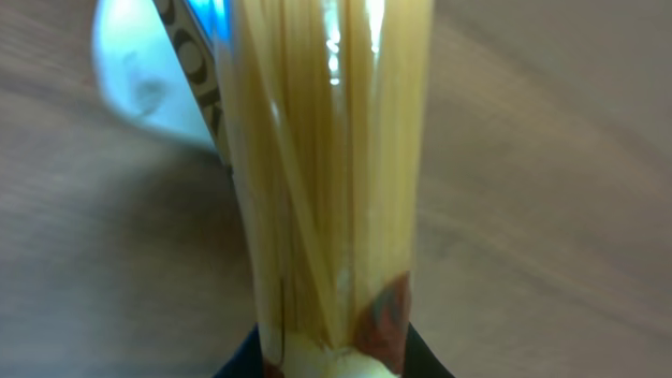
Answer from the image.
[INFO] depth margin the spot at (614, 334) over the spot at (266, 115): 0.220 m
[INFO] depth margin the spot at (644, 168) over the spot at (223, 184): 0.178 m
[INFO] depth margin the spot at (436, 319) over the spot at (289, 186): 0.147 m
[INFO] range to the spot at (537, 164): 0.273 m
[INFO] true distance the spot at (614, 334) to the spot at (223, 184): 0.324 m
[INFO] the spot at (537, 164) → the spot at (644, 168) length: 0.166 m
